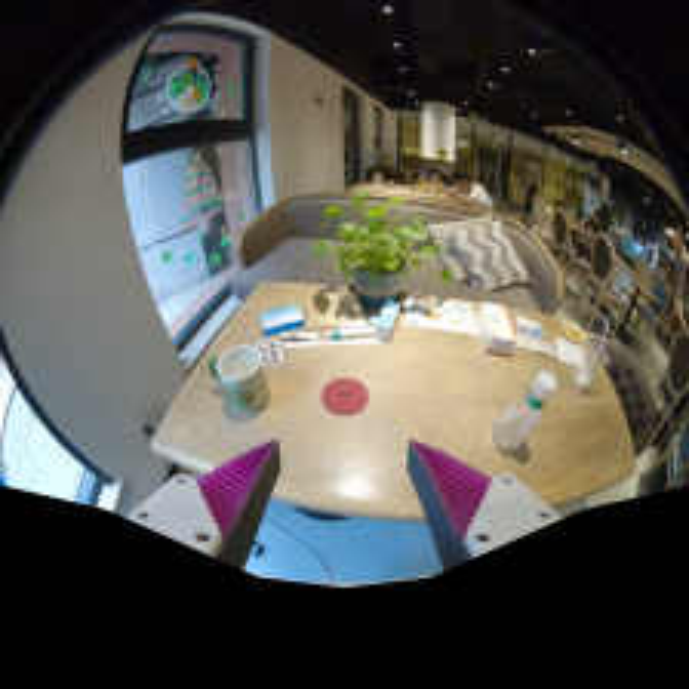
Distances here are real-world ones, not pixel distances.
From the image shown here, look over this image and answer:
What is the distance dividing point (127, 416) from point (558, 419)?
4.309 feet

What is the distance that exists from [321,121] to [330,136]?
33.5cm

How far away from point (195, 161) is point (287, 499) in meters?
1.521

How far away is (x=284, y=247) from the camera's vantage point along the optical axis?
151.3 centimetres

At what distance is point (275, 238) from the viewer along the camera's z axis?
1520 mm

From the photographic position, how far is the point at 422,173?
3.255 meters

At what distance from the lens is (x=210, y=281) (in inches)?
56.23

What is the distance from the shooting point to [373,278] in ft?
2.148

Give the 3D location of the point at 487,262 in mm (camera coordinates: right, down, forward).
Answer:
(750, -424, 1230)

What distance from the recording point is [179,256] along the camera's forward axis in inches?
44.26

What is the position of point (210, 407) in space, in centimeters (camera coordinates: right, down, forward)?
(-26.9, 12.8, 48.2)

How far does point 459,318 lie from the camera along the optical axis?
69.9 cm

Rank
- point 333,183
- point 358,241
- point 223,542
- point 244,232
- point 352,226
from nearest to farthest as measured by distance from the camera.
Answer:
point 223,542
point 352,226
point 358,241
point 244,232
point 333,183

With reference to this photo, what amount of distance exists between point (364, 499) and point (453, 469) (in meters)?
0.298

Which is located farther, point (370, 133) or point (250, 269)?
point (370, 133)

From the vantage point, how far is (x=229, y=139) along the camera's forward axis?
115.2cm

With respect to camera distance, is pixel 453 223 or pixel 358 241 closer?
pixel 358 241

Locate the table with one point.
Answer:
[386,447]
